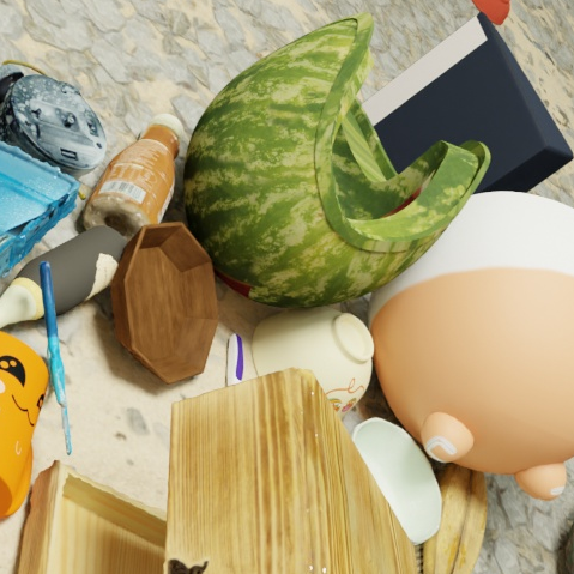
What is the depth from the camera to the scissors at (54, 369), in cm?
72.7
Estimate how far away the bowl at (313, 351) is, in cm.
99.9
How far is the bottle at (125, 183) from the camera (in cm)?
93.7
